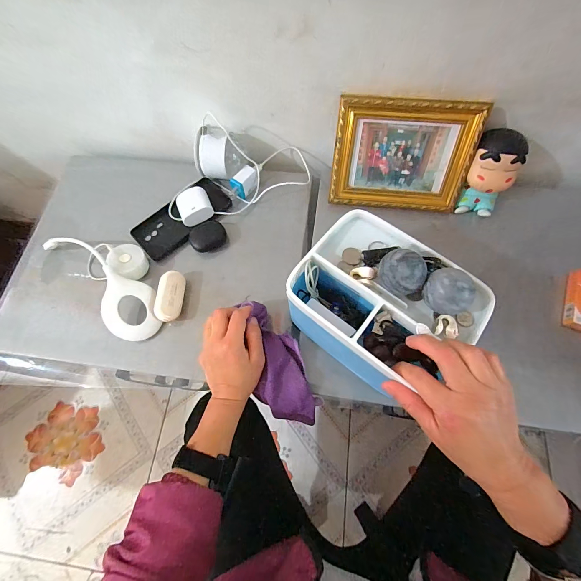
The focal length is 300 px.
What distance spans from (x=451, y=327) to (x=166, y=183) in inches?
21.11

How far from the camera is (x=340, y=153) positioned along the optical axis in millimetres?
463

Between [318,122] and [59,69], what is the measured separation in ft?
1.334

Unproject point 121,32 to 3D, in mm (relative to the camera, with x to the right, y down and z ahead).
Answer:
(-227, -347, 403)

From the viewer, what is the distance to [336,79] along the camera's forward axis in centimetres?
40.9

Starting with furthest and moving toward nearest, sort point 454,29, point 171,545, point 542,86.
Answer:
point 542,86 → point 454,29 → point 171,545

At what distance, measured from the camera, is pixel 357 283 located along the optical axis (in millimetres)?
344

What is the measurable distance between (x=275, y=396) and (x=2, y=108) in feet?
2.257

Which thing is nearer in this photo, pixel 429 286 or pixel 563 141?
pixel 429 286

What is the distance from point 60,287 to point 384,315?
503mm

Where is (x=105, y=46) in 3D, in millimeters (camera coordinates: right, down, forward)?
(-261, -344, 422)

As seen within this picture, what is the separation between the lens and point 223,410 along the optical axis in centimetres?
37.1

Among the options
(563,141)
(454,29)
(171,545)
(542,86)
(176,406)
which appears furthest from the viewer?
(176,406)

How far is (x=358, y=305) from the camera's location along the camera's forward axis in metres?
0.362

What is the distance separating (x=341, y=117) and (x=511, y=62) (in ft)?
0.694

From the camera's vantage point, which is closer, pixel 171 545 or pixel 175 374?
pixel 171 545

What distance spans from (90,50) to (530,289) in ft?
2.442

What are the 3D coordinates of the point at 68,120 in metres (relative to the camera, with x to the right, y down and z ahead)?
(-0.398, -0.305, 0.537)

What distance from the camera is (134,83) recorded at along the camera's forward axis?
18.34 inches

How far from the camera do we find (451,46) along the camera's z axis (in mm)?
363

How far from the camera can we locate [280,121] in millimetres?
491

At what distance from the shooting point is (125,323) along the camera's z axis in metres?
0.438
